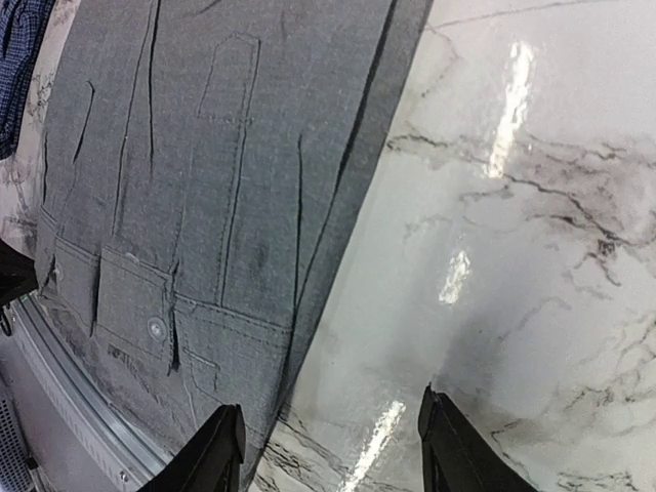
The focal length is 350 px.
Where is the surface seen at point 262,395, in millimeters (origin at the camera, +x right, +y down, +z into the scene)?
(-22, 59, 129)

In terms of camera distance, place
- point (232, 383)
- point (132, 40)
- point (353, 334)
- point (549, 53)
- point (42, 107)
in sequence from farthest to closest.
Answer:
point (42, 107) > point (132, 40) > point (232, 383) > point (353, 334) > point (549, 53)

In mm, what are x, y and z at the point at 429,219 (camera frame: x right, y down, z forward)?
(32, -7, 100)

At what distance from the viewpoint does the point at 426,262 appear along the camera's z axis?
0.101 m

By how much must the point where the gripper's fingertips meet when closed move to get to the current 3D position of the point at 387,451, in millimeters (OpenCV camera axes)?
(23, 23, 17)

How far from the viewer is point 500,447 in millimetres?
92

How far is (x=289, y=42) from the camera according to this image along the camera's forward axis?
0.114 meters

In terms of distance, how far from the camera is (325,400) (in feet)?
0.395

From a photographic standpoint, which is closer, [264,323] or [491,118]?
[491,118]

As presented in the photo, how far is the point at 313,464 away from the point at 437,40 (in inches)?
6.37

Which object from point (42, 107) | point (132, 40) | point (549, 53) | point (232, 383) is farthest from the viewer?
point (42, 107)

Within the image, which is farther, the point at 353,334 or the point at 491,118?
the point at 353,334

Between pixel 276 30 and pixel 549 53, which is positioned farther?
pixel 276 30

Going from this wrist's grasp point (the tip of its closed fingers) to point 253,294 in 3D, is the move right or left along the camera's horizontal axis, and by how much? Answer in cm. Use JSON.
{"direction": "left", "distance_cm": 2.5}

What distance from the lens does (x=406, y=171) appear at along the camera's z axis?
0.102 meters

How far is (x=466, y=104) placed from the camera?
0.091 m

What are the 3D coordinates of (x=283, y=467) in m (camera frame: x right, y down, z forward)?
(-0.016, 0.098, 0.133)

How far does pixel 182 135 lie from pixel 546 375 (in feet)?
0.529

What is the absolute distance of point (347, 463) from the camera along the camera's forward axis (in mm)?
118

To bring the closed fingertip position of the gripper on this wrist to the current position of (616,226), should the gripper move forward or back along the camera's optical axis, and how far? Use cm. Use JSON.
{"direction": "back", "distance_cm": 2.0}

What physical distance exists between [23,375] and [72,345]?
12.06 inches

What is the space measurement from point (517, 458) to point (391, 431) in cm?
4.6

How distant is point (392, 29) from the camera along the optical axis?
9.8 cm

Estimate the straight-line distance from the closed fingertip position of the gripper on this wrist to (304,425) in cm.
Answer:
3.8

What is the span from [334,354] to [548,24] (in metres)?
0.128

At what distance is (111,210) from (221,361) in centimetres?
10.3

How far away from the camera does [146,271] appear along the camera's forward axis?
154 mm
